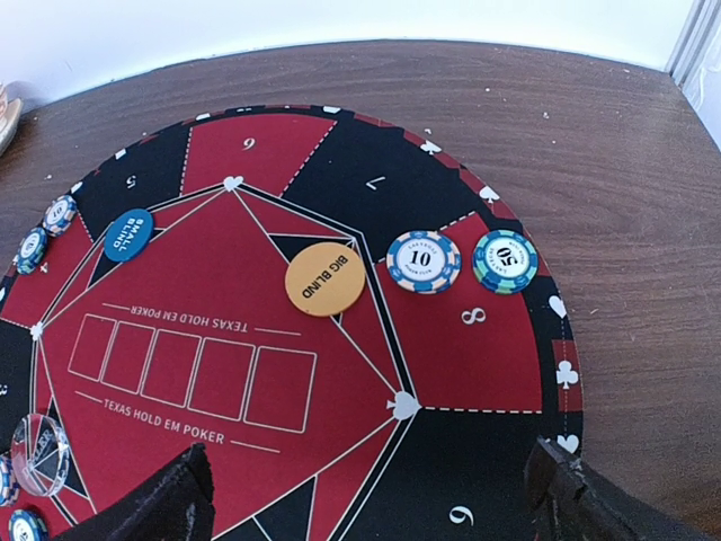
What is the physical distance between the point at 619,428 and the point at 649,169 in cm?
22.2

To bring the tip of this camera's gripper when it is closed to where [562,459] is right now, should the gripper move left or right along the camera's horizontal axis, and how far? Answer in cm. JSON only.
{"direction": "right", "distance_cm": 4.6}

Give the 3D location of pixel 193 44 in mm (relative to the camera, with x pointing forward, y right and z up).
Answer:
(398, -221, 286)

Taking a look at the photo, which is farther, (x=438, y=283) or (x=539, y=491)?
(x=438, y=283)

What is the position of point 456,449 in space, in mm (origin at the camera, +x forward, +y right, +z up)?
(178, 47, -93)

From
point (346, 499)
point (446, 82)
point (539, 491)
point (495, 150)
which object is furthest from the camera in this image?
point (446, 82)

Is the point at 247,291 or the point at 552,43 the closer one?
the point at 247,291

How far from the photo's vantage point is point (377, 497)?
170 millimetres

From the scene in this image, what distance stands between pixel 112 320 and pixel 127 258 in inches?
1.93

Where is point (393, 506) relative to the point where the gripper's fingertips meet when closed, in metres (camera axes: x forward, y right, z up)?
(0.075, 0.012, -0.065)

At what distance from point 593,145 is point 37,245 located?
495 millimetres

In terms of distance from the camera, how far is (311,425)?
19.0 centimetres

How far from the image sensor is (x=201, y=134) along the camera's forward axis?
31.2 centimetres

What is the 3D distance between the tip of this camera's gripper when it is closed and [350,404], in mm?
104

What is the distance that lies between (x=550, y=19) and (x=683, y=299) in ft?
1.114

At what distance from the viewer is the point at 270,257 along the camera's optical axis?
242mm

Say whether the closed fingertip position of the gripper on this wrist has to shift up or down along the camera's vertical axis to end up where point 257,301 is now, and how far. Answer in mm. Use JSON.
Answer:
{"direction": "up", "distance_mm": 34}

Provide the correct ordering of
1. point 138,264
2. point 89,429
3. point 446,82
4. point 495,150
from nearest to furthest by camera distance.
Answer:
point 89,429
point 138,264
point 495,150
point 446,82

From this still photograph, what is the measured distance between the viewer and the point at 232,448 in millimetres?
186

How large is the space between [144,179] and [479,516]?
1.148ft

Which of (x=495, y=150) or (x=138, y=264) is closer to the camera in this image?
(x=138, y=264)

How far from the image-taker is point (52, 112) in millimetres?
404

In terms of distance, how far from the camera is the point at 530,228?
24.1 cm

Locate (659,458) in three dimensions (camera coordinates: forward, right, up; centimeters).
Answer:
(16.0, 17.3, -11.2)

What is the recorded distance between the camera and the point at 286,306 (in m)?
0.225

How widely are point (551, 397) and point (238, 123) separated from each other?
1.053ft

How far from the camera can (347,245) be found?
24.2 cm
